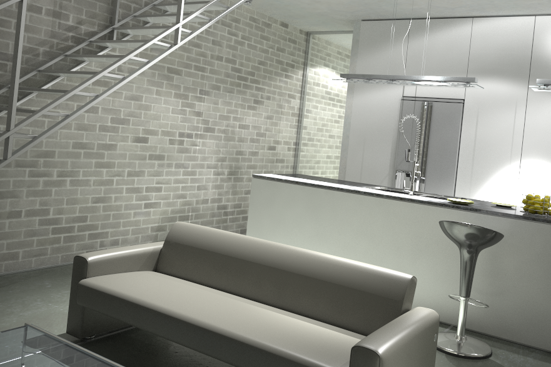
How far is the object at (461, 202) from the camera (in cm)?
470.0
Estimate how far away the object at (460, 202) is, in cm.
470.0
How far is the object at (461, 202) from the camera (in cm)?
470.0
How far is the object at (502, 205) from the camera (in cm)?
489.6
